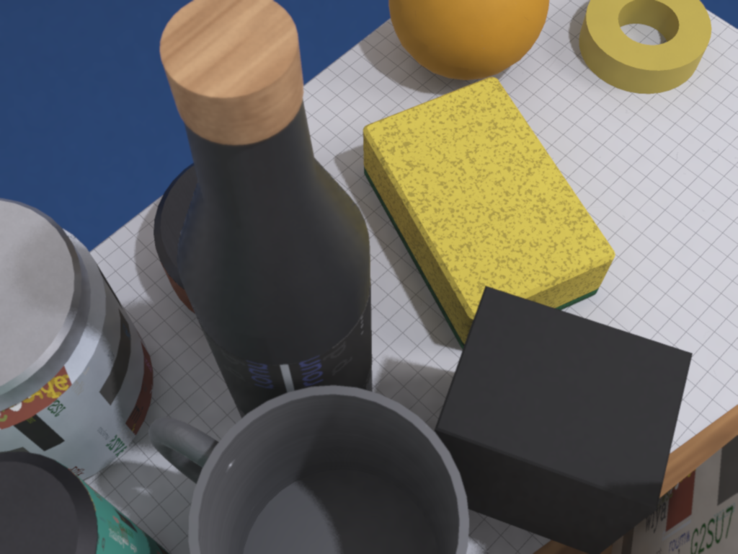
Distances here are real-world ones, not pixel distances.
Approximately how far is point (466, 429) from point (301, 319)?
0.246ft

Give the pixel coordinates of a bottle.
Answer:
(264, 210)

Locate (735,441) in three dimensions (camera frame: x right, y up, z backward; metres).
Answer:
(0.100, -0.045, -0.244)

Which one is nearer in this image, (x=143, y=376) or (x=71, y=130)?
(x=143, y=376)

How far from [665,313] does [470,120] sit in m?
0.128

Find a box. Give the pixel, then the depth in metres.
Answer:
[561,420], 0.299 metres

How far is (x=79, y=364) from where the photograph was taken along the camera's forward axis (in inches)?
12.45

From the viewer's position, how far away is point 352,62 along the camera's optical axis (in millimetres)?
486

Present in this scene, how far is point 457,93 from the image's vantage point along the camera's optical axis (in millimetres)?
428

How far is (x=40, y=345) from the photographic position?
30.0cm

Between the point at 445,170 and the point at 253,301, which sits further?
the point at 445,170

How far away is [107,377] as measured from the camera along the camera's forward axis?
0.338m

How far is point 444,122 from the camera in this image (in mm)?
420

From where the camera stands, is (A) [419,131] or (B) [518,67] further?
(B) [518,67]

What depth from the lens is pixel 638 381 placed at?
30.5 centimetres

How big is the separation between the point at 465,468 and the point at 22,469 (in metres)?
0.153

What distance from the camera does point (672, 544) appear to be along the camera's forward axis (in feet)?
0.925

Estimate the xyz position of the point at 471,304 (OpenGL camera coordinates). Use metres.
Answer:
(0.043, -0.012, -0.377)

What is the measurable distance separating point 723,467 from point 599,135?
0.249 m
